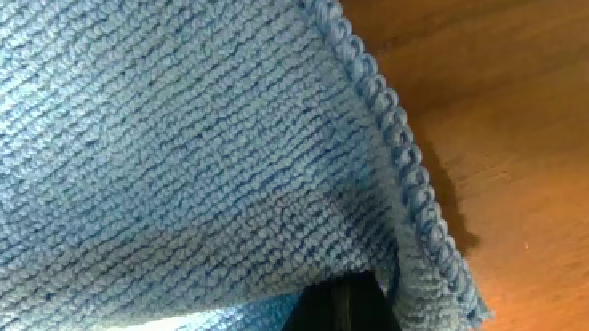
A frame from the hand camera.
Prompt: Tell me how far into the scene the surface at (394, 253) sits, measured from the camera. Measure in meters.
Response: roughly 0.092 meters

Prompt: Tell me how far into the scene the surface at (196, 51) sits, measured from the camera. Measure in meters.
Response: roughly 0.080 meters

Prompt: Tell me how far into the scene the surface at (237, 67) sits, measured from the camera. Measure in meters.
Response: roughly 0.080 meters

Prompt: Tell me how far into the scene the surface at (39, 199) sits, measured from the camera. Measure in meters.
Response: roughly 0.091 meters

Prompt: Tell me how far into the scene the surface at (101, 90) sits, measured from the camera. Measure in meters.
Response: roughly 0.083 meters

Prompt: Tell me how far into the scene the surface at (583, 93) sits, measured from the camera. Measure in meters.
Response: roughly 0.081 meters

